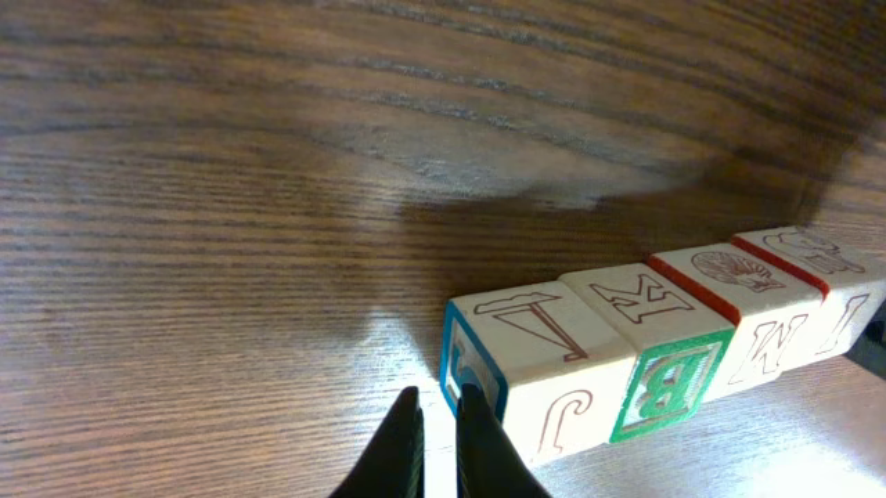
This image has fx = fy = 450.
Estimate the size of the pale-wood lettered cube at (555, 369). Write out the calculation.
Actual size ≈ 4.6 cm
Endpoints: (442, 389), (635, 356)
Apparent size = √((635 − 442)² + (389 − 356)²) = 196 px
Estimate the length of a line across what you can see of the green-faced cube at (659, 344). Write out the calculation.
Actual size ≈ 4.1 cm
Endpoints: (634, 264), (683, 420)
Apparent size = √((683 − 634)² + (420 − 264)²) = 164 px
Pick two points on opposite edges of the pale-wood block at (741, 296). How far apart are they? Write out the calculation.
Actual size ≈ 4.0 cm
Endpoints: (720, 244), (776, 378)
Apparent size = √((776 − 720)² + (378 − 244)²) = 145 px
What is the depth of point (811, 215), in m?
0.15
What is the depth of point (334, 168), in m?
0.08
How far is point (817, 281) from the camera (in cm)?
11.6
